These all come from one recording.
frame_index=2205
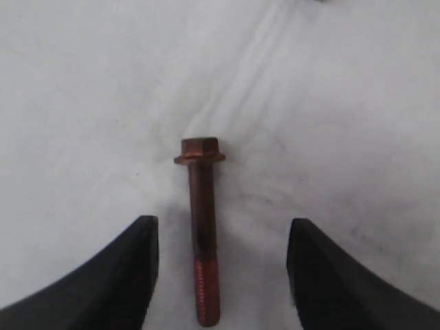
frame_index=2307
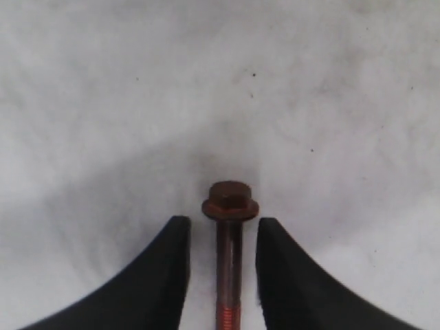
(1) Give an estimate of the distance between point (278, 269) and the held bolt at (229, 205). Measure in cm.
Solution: I'd say 3.2 centimetres.
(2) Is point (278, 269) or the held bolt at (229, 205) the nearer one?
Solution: point (278, 269)
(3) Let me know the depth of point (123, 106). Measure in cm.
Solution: 11.2 centimetres from the camera.
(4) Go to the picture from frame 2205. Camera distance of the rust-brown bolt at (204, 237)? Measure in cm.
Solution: It's roughly 13.2 centimetres from the lens.
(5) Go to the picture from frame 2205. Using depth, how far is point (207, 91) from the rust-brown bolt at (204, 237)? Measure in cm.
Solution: Close to 5.9 centimetres.
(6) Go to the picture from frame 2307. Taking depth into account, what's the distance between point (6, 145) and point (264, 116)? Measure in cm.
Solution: They're about 8.6 centimetres apart.
